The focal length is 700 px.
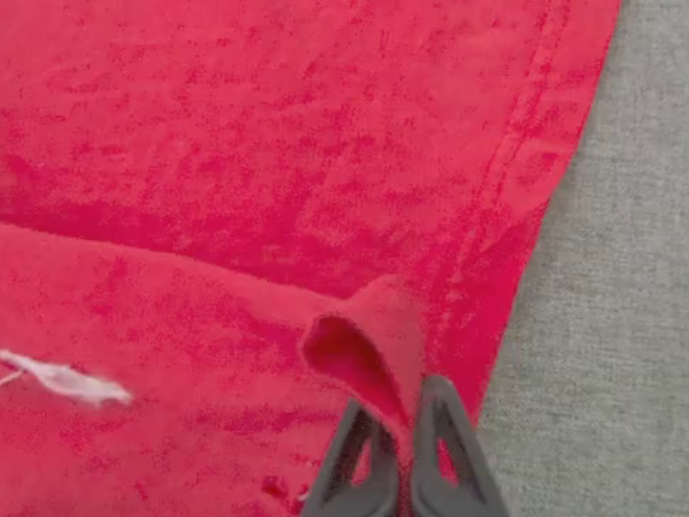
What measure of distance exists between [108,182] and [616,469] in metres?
0.139

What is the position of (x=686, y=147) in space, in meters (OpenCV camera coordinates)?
(0.085, -0.028, 0.169)

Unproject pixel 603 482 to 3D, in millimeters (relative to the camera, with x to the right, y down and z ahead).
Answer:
(57, 50, 148)

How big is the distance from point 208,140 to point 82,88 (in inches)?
1.45

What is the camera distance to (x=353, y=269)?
163 millimetres

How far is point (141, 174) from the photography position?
0.586ft

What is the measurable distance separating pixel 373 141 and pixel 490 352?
6.0cm

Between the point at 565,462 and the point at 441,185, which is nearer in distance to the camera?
the point at 565,462

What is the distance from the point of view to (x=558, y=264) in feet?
0.532

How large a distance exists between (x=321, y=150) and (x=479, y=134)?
0.039 meters

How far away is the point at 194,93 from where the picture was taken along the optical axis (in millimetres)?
184

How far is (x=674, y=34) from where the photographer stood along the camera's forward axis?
0.181 m

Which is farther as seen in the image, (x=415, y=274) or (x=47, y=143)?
(x=47, y=143)

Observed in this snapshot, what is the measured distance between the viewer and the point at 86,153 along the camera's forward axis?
0.597 ft

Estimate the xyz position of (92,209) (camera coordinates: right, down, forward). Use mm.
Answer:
(-61, -12, 177)

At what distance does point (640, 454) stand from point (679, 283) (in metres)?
0.041

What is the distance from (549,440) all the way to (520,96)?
85 millimetres

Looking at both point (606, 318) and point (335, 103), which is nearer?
point (606, 318)

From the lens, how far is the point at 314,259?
0.542 ft

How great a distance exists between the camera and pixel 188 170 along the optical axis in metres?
0.178

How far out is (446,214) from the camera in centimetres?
16.7
